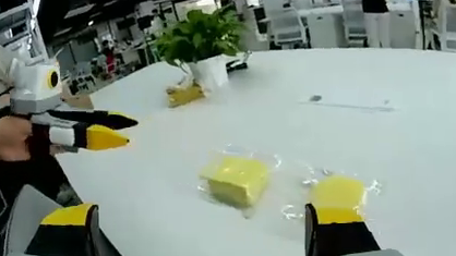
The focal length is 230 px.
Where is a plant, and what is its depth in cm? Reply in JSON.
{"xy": [202, 45], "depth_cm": 83.1}
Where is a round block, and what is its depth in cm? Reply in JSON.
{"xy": [338, 197], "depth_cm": 25.1}
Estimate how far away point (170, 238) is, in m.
0.33
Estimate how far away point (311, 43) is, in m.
2.94
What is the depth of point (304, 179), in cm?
35.5
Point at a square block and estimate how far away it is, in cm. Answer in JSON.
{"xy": [236, 179], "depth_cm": 35.9}
